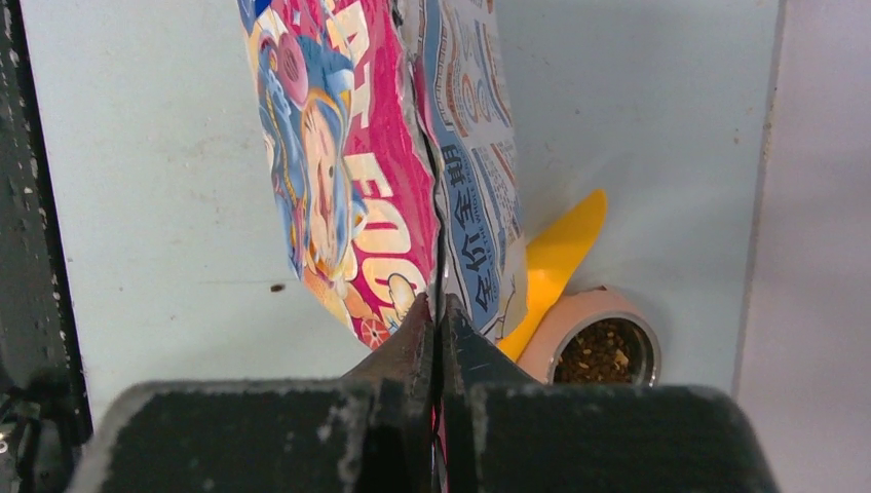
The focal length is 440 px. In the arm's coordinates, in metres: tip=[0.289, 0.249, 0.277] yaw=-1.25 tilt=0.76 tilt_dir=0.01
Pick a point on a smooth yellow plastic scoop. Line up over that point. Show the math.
Smooth yellow plastic scoop: at (558, 251)
Going straight down, the gripper lands at: (359, 220)
Gap right in the picture ≈ 0.177 m
Gap up in the picture ≈ -0.031 m
Picture right, in the arm's axes = (cos(yaw), sin(yaw)) = (cos(-1.25), sin(-1.25)) = (0.315, -0.949)
Picture up, in the arm's axes = (-sin(yaw), cos(yaw)) = (0.949, 0.315)
Move = gap right × picture right + gap up × picture up = 0.177 × (0.315, -0.949) + (-0.031) × (0.949, 0.315) = (0.026, -0.178) m
Target = tip + move = (0.289, 0.249) + (0.026, -0.178) = (0.315, 0.071) m
Distance to move = √(0.026² + (-0.178)²) = 0.180 m
Lined up to begin with (within 0.02 m)? 0.180 ≥ 0.02, so no
